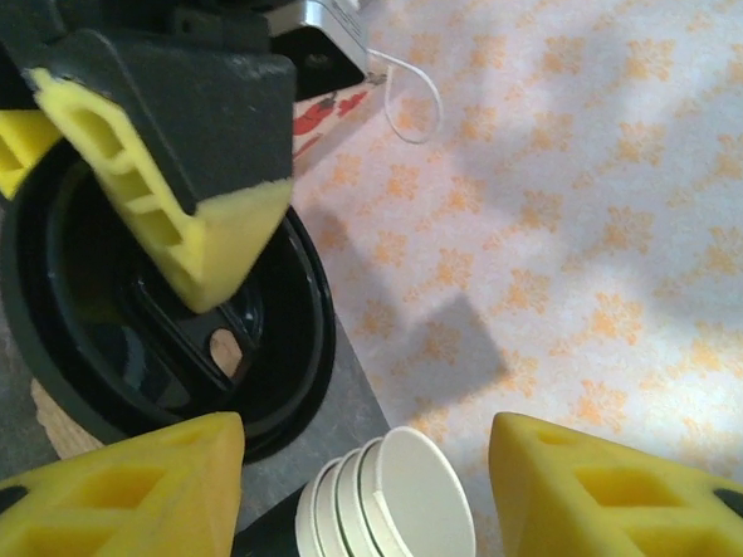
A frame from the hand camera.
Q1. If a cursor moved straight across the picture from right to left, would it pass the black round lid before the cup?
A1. no

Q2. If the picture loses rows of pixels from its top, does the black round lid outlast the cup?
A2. no

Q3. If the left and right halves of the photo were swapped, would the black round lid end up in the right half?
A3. yes

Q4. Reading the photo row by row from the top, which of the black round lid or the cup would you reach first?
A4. the black round lid

